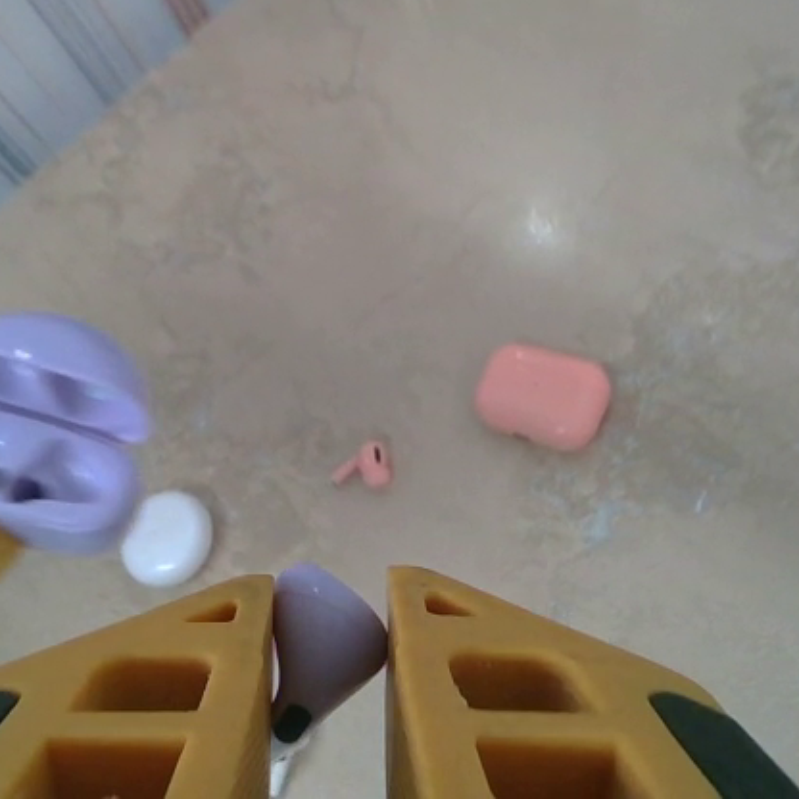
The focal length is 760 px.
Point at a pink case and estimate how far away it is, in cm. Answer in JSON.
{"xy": [544, 396], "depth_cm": 34.7}
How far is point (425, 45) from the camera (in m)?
0.553
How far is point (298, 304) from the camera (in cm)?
46.1
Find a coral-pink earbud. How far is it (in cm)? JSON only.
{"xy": [373, 461], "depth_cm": 37.0}
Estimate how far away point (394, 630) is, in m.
0.077
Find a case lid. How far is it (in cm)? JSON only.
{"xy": [48, 365], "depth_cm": 14.6}
